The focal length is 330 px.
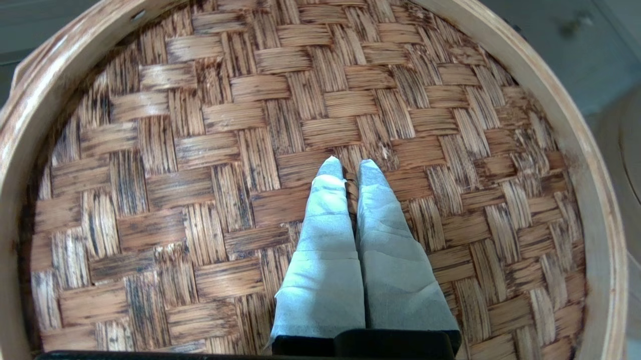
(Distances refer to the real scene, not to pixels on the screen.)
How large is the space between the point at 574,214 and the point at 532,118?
0.158 ft

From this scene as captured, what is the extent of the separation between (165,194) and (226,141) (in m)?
0.031

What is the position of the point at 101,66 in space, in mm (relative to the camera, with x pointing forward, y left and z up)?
(132, 89, 48)

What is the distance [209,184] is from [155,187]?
0.064 ft

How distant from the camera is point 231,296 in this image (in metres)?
0.119

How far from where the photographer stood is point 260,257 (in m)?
0.122

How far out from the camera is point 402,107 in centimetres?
14.5

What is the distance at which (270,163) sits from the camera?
0.131 m

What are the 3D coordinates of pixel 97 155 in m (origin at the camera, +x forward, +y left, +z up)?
(0.123, 0.085, 0.011)

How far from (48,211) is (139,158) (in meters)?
0.038

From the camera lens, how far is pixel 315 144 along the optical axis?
135 millimetres

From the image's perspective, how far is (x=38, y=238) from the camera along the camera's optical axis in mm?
119

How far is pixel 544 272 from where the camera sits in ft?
0.447

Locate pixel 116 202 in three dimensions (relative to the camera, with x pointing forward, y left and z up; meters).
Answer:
(0.121, 0.076, -0.007)

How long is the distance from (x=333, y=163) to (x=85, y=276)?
99mm

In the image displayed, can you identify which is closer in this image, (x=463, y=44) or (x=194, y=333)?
(x=194, y=333)

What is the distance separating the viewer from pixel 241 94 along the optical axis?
0.135m

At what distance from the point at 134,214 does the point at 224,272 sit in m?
0.040

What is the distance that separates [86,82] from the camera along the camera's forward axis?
0.426 ft
